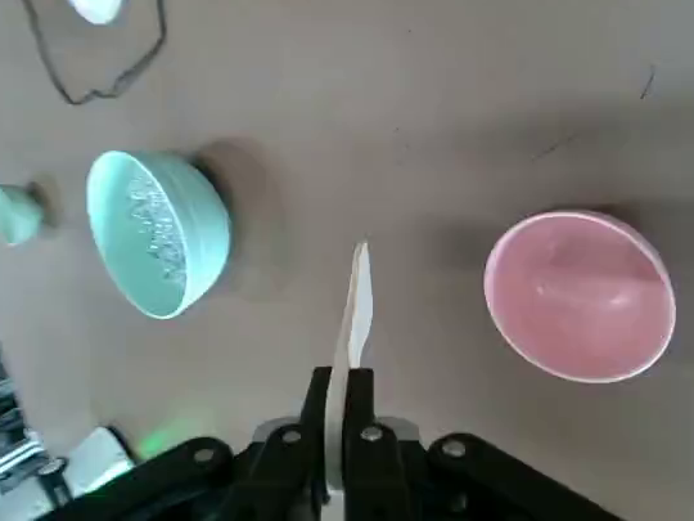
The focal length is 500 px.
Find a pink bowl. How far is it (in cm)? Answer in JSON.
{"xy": [578, 296], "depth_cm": 36.4}
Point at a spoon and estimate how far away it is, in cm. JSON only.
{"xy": [350, 347], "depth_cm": 16.3}
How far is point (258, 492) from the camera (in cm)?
8.2
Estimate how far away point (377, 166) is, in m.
0.457
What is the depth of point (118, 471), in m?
0.996
